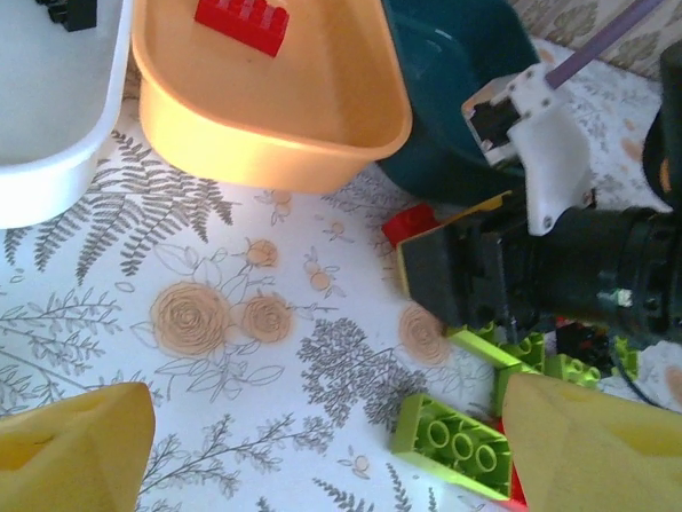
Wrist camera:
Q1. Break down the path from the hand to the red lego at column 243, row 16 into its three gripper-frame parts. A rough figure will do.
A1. Left 6 centimeters, up 8 centimeters and forward 29 centimeters.

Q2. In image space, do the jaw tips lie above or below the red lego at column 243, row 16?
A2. Below.

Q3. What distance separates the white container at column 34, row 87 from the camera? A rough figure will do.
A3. 25 centimeters.

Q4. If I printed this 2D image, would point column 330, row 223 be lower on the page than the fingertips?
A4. No.

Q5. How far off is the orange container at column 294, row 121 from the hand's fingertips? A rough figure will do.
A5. 26 centimeters.

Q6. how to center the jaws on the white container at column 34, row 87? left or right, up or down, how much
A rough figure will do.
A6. Left 16 centimeters and up 4 centimeters.

